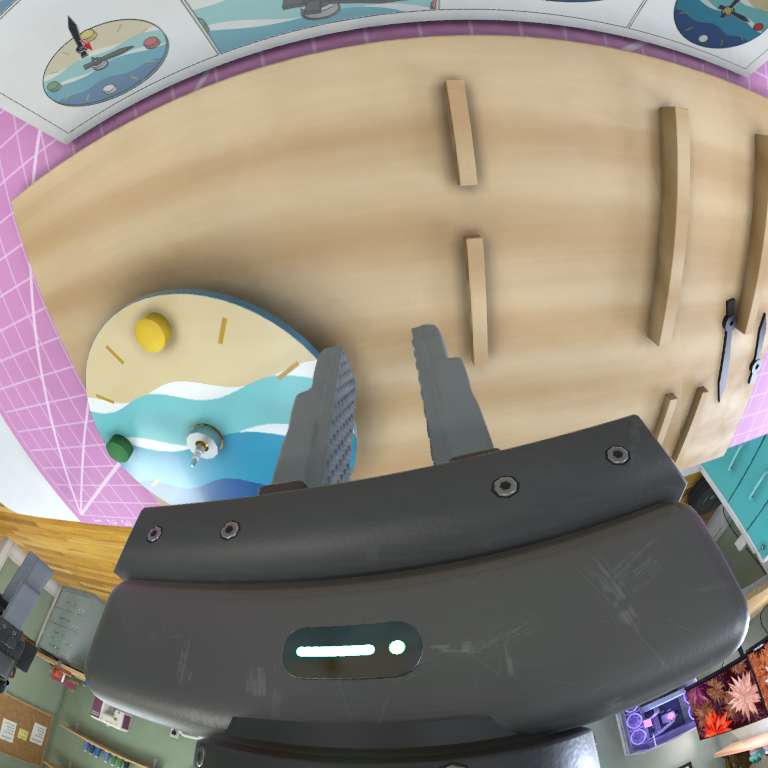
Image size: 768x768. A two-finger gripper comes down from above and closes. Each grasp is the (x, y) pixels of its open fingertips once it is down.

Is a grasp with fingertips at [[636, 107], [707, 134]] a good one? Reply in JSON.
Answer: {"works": false, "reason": "off_balance"}

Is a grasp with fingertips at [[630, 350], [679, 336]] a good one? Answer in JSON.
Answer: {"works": false, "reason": "off_balance"}

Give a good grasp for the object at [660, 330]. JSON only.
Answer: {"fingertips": [[632, 242], [698, 248]]}

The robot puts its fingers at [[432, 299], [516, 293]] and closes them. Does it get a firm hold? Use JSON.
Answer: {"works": true}

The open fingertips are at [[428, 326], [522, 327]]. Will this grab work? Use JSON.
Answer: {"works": true}

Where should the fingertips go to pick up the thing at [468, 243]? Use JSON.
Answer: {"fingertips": [[446, 304], [504, 297]]}

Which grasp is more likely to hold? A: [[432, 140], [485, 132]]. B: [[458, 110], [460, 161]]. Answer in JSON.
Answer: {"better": "A", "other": "too_narrow"}

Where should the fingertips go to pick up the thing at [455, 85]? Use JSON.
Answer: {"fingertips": [[424, 135], [492, 131]]}

